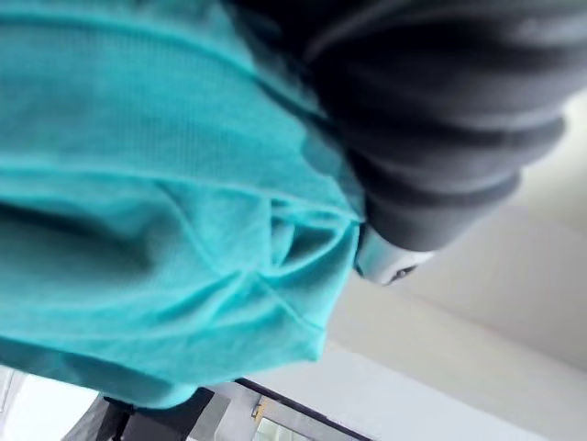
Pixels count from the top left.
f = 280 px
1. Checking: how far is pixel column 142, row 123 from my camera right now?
6.1 centimeters
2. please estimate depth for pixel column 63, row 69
5.5 centimeters
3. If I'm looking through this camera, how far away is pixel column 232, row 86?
6.0 centimeters
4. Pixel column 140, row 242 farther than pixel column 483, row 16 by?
2.9 centimeters
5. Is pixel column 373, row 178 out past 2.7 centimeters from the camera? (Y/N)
Y
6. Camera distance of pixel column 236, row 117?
6.3 centimeters
